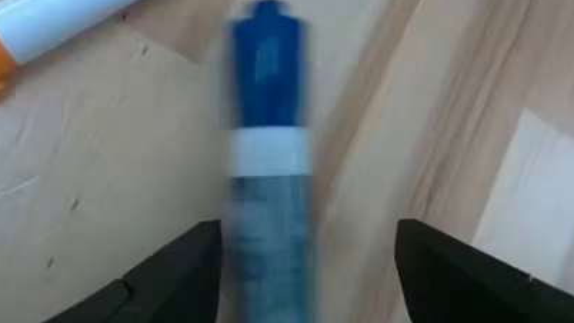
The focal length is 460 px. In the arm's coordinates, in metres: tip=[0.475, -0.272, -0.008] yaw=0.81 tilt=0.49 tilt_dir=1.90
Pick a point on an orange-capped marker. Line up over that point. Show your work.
Orange-capped marker: at (26, 32)
Spot straight below the gripper: (312, 243)
Gap right in the picture ≈ -0.061 m
Gap up in the picture ≈ 0.040 m
Picture right, in the arm's axes = (cos(yaw), sin(yaw)) = (cos(0.81), sin(0.81)) = (0.689, 0.724)
Picture up, in the arm's axes = (-sin(yaw), cos(yaw)) = (-0.724, 0.689)
Move = gap right * picture right + gap up * picture up = -0.061 * (0.689, 0.724) + 0.040 * (-0.724, 0.689) = (-0.071, -0.017) m
Goal = tip + move = (0.475, -0.272) + (-0.071, -0.017) = (0.404, -0.289) m
Length of the move = sqrt((-0.071)^2 + (-0.017)^2) = 0.073 m
Lined up already (within 0.02 m)? 0.073 >= 0.02, so no
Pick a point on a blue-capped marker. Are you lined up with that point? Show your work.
Blue-capped marker: at (270, 145)
Spot straight below the gripper: (312, 243)
Gap right in the picture ≈ -0.014 m
Gap up in the picture ≈ 0.021 m
Picture right, in the arm's axes = (cos(yaw), sin(yaw)) = (cos(0.81), sin(0.81)) = (0.689, 0.724)
Picture up, in the arm's axes = (-sin(yaw), cos(yaw)) = (-0.724, 0.689)
Move = gap right * picture right + gap up * picture up = -0.014 * (0.689, 0.724) + 0.021 * (-0.724, 0.689) = (-0.025, 0.004) m
Goal = tip + move = (0.475, -0.272) + (-0.025, 0.004) = (0.450, -0.268) m
Length of the move = sqrt((-0.025)^2 + 0.004^2) = 0.025 m
Lined up (within 0.02 m)? 0.025 >= 0.02, so no
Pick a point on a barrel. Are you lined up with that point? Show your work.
Barrel: at (273, 249)
Spot straight below the gripper: (312, 243)
Gap right in the picture ≈ -0.013 m
Gap up in the picture ≈ 0.000 m
Picture right, in the arm's axes = (cos(yaw), sin(yaw)) = (cos(0.81), sin(0.81)) = (0.689, 0.724)
Picture up, in the arm's axes = (-sin(yaw), cos(yaw)) = (-0.724, 0.689)
Move = gap right * picture right + gap up * picture up = -0.013 * (0.689, 0.724) + 0.000 * (-0.724, 0.689) = (-0.009, -0.009) m
Goal = tip + move = (0.475, -0.272) + (-0.009, -0.009) = (0.466, -0.281) m
Length of the move = sqrt((-0.009)^2 + (-0.009)^2) = 0.013 m
Lined up (within 0.02 m)? 0.013 < 0.02, so yes
